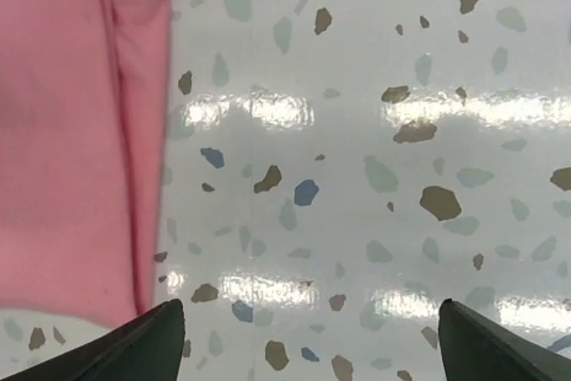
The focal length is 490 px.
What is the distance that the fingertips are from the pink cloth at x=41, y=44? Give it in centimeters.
23.4
